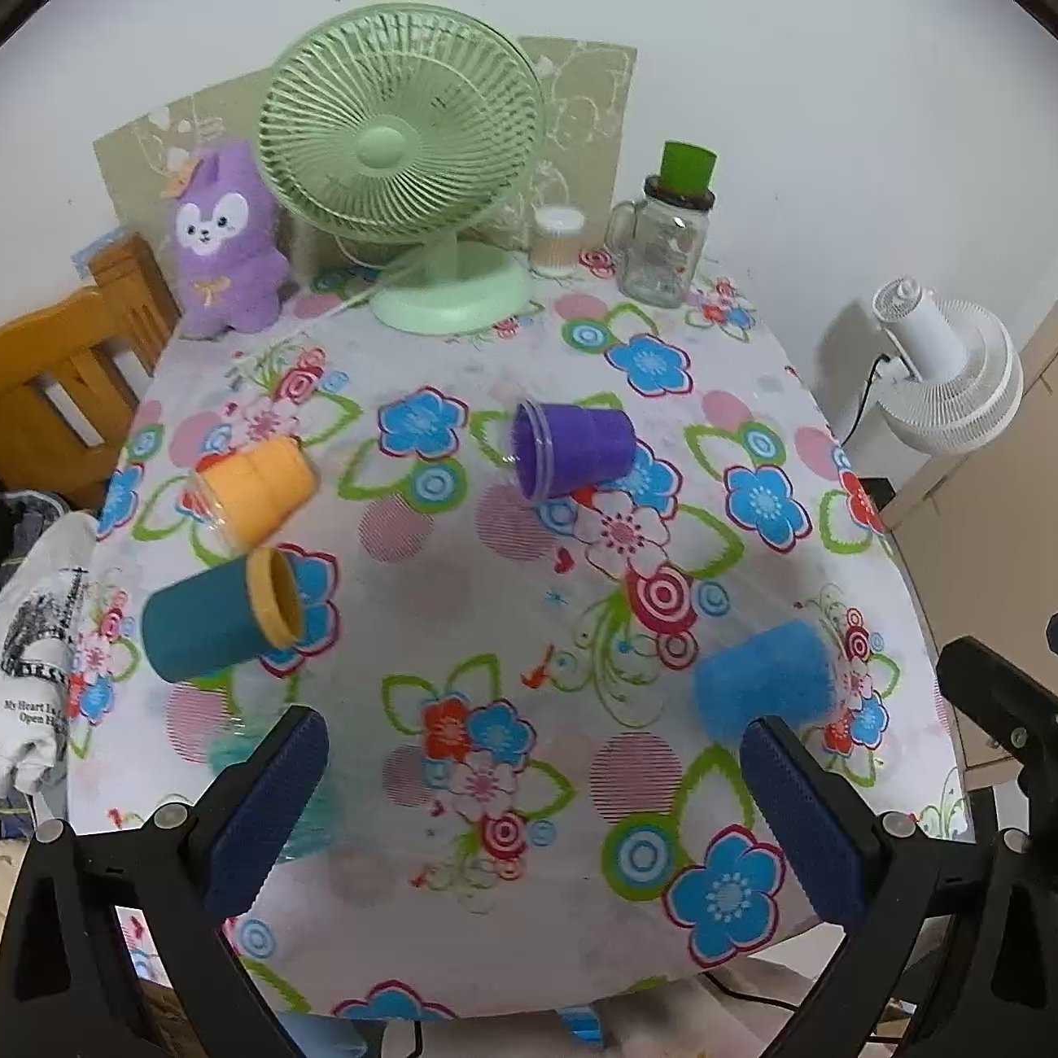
1. To place the white fan at the purple plush toy, which direction across the image would it travel, left or right?
left
2. Seen from the wrist camera, is moving the white fan toward the orange cup at 251,490 a move to the right or to the left?
left
3. When the orange cup at 251,490 is moved over to the small white container at 559,225, does it end up farther from the camera or closer to it?
farther
4. Can you confirm whether the purple cup at 564,446 is narrower than 3 cm? (yes/no)
No
5. Which horizontal direction in the frame leads the orange cup at 251,490 to the small white container at 559,225?
right
6. Would a person carrying the white fan over to the purple cup at 564,446 have to move it toward the right or the left side of the photo?
left
